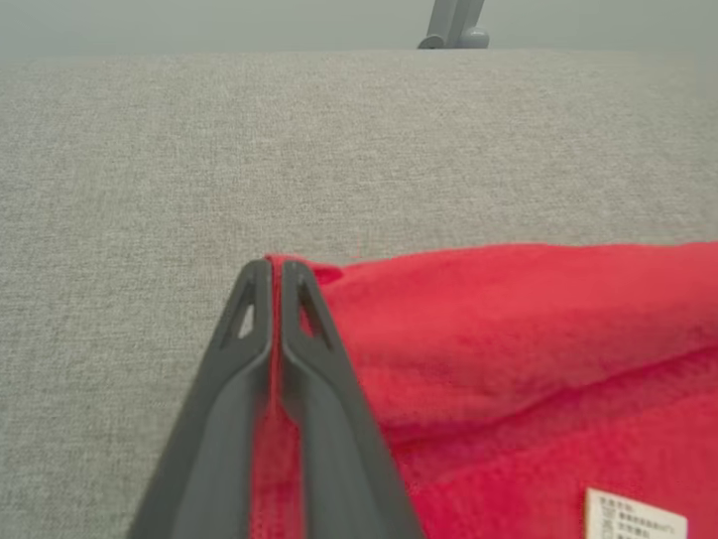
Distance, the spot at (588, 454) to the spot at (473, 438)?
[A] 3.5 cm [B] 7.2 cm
[A] 3.5 cm

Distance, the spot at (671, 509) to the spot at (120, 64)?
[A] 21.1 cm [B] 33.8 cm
[B] 33.8 cm

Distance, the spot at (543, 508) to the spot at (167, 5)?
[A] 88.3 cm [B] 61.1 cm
[B] 61.1 cm

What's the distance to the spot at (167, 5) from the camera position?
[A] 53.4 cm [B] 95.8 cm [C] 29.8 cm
[A] 53.4 cm

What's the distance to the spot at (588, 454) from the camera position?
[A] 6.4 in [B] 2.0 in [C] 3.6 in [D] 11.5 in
[A] 6.4 in

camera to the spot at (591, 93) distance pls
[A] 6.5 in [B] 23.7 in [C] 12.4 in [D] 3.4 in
[C] 12.4 in

